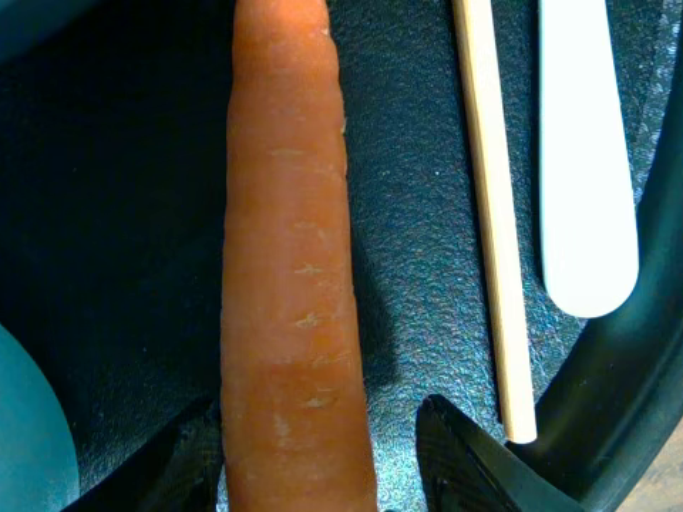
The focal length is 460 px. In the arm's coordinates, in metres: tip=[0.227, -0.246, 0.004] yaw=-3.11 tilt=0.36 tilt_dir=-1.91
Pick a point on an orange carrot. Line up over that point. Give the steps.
Orange carrot: at (299, 468)
Where the gripper would land: (316, 419)
Gap right in the image: about -0.005 m
Gap up in the image: about 0.003 m
Image right, in the arm's axes = (cos(yaw), sin(yaw)) = (cos(-3.11), sin(-3.11)) = (-1.000, -0.032)
Image up, in the arm's axes = (-sin(yaw), cos(yaw)) = (0.032, -1.000)
Move = gap right * image right + gap up * image up = -0.005 * (-1.000, -0.032) + 0.003 * (0.032, -1.000) = (0.005, -0.003) m
Target = tip + move = (0.227, -0.246) + (0.005, -0.003) = (0.232, -0.249) m
Length of the move = sqrt(0.005^2 + (-0.003)^2) = 0.006 m
Lined up before the move (within 0.02 m)? 0.006 < 0.02, so yes
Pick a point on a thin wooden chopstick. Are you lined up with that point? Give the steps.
Thin wooden chopstick: at (514, 404)
Where the gripper would land: (316, 419)
Gap right in the image: about 0.048 m
Gap up in the image: about -0.003 m
Image right, in the arm's axes = (cos(yaw), sin(yaw)) = (cos(-3.11), sin(-3.11)) = (-1.000, -0.032)
Image up, in the arm's axes = (-sin(yaw), cos(yaw)) = (0.032, -1.000)
Move = gap right * image right + gap up * image up = 0.048 * (-1.000, -0.032) + (-0.003) * (0.032, -1.000) = (-0.048, 0.001) m
Target = tip + move = (0.227, -0.246) + (-0.048, 0.001) = (0.179, -0.245) m
Length of the move = sqrt((-0.048)^2 + 0.001^2) = 0.048 m
Lined up (within 0.02 m)? 0.048 >= 0.02, so no
